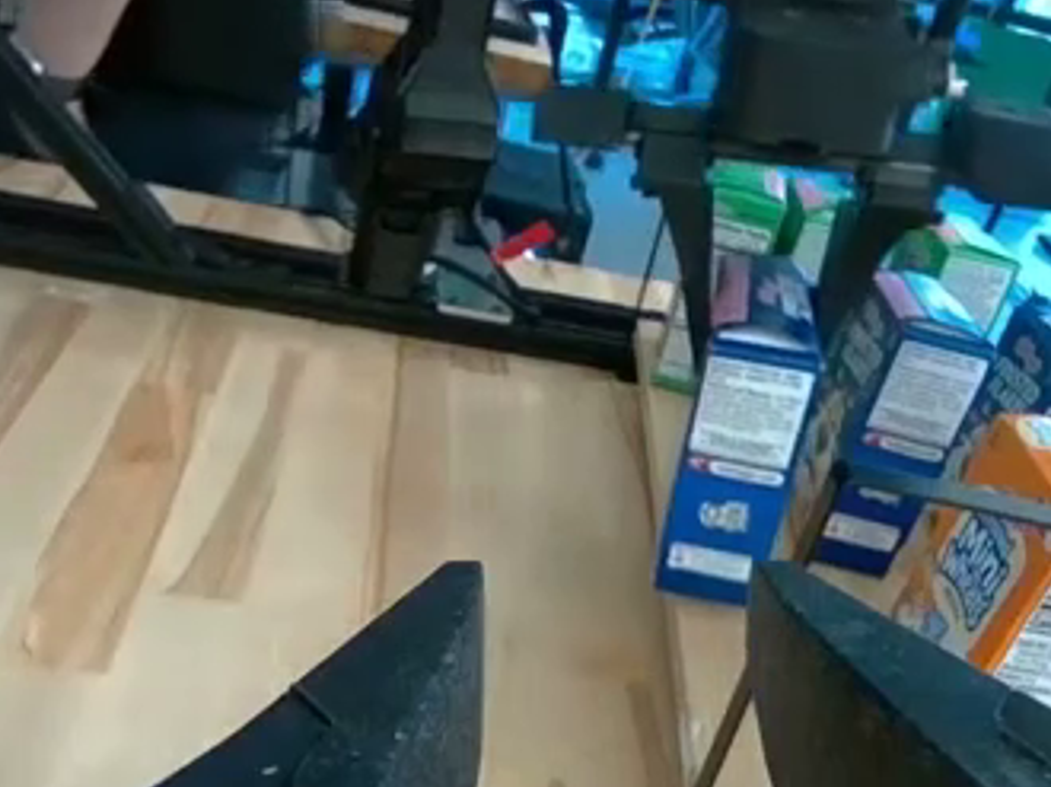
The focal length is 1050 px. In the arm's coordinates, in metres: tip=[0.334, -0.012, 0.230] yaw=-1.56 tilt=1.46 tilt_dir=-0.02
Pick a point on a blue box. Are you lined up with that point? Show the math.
Blue box: pixel (762, 364)
Going straight down, the gripper lands: below the picture
Offset right in the picture: about 0.083 m
Offset up in the picture: about 0.247 m
Picture right, in the arm's axes = (cos(yaw), sin(yaw)) = (cos(-1.56), sin(-1.56)) = (0.011, -1.000)
Picture up, in the arm's axes = (-sin(yaw), cos(yaw)) = (1.000, 0.011)
Move = offset right * picture right + offset up * picture up = 0.083 * (0.011, -1.000) + 0.247 * (1.000, 0.011) = (0.248, -0.080) m
New position = tip + move = (0.334, -0.012) + (0.248, -0.080) = (0.582, -0.092) m
Length of the move = sqrt(0.248^2 + (-0.080)^2) = 0.261 m
Lined up (within 0.02 m)? 0.261 >= 0.02, so no
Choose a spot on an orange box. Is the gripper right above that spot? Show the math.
Orange box: pixel (1039, 603)
Going straight down, the gripper lands: below the picture
Offset right in the picture: about 0.171 m
Offset up in the picture: about 0.177 m
Picture right, in the arm's axes = (cos(yaw), sin(yaw)) = (cos(-1.56), sin(-1.56)) = (0.011, -1.000)
Picture up, in the arm's axes = (-sin(yaw), cos(yaw)) = (1.000, 0.011)
Move = offset right * picture right + offset up * picture up = 0.171 * (0.011, -1.000) + 0.177 * (1.000, 0.011) = (0.179, -0.169) m
New position = tip + move = (0.334, -0.012) + (0.179, -0.169) = (0.513, -0.181) m
Length of the move = sqrt(0.179^2 + (-0.169)^2) = 0.246 m
Lined up (within 0.02 m)? 0.246 >= 0.02, so no
